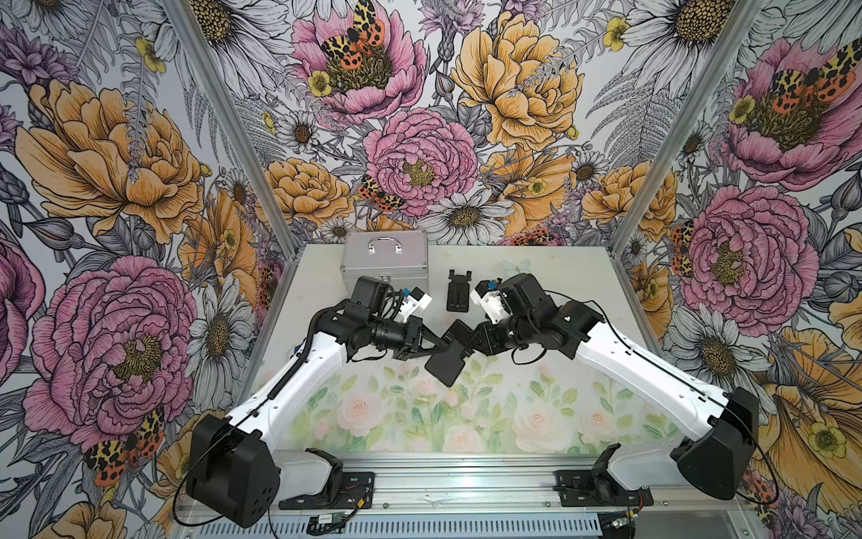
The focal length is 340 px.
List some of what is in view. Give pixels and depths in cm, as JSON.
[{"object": "black folded phone stand front", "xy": [459, 290], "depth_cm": 102.9}, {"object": "aluminium front rail", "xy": [424, 489], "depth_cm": 77.1}, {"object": "small green circuit board", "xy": [334, 520], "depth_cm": 71.5}]
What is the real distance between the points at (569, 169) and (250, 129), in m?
0.925
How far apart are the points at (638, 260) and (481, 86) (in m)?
0.767
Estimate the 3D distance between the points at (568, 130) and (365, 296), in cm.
73.5
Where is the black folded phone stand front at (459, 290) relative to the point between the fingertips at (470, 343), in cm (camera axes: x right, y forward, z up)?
-1.2, 27.4, 10.8
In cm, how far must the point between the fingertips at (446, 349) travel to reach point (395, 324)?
12.2
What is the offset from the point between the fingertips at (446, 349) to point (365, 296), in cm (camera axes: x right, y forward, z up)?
-15.0, -8.4, 11.5
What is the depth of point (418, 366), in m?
0.947
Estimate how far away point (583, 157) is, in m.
1.008
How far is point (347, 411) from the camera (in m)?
0.873
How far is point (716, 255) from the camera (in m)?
0.827
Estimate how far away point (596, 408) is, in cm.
87.8
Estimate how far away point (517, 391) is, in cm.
90.6
